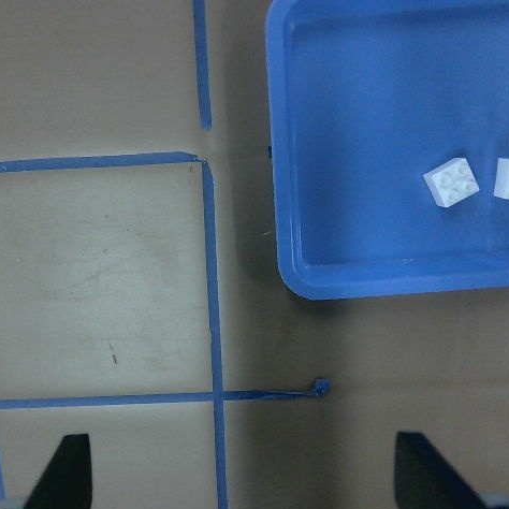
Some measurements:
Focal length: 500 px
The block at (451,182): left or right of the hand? right
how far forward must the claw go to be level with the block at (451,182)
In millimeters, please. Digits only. 285
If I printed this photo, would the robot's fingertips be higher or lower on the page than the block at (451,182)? lower
